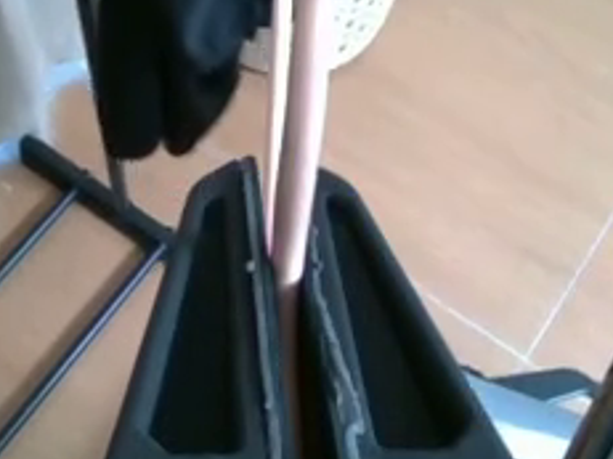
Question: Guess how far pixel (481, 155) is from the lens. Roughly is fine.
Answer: 5 ft

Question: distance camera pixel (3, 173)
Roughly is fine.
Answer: 4 ft

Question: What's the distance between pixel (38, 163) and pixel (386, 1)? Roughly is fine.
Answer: 2 ft

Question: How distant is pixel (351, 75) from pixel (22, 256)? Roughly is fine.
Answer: 2 ft

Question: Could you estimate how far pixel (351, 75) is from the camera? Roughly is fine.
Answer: 5 ft

